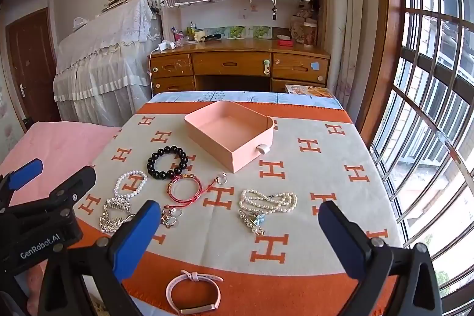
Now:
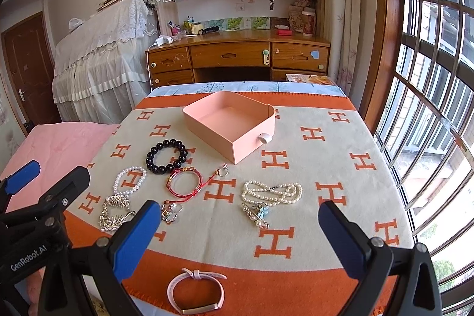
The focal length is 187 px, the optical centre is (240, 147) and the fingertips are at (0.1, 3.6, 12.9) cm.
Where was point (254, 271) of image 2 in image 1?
[249, 275]
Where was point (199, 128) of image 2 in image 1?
[199, 136]
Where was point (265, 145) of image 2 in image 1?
[263, 155]
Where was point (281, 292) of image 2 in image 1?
[275, 294]
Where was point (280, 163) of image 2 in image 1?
[277, 173]
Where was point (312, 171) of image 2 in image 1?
[308, 181]
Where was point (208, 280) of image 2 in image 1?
[205, 281]
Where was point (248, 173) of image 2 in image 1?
[246, 182]
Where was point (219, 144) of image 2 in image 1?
[219, 153]
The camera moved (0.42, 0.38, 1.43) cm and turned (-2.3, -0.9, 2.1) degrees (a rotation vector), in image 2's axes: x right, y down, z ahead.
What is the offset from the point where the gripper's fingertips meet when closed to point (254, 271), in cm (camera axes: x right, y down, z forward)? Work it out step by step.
In image 1: (249, 275)
Lens distortion: too large to triangulate
Estimated depth ~ 19.0 cm
Right of the camera ~ 1.7 cm
Down from the camera ~ 15.1 cm
Offset = (right, down, depth) - fingertips = (1.7, 15.1, 19.0) - (0.1, 3.6, 12.9) = (1.6, 11.5, 6.1) cm
Would closing now pinch that exact spot? no
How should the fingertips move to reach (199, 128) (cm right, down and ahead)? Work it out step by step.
In image 1: (199, 136)
Lens distortion: small
With the camera's turn undone = (199, 136) rotated by (2.3, 0.9, -2.1) degrees = (201, 130)
Disparity in x = 201 - 199 = 2 px, too small to triangulate
Estimated depth ~ 36.5 cm
Right of the camera = (x - centre x) * depth / focal length = (199 - 240) * 36.5 / 187 = -8.0 cm
Down from the camera = (y - centre y) * depth / focal length = (128 - 147) * 36.5 / 187 = -3.7 cm
Offset = (right, down, depth) - fingertips = (-8.0, -3.7, 36.5) - (0.1, 3.6, 12.9) = (-8.1, -7.3, 23.6) cm
Would closing now pinch that exact spot? no
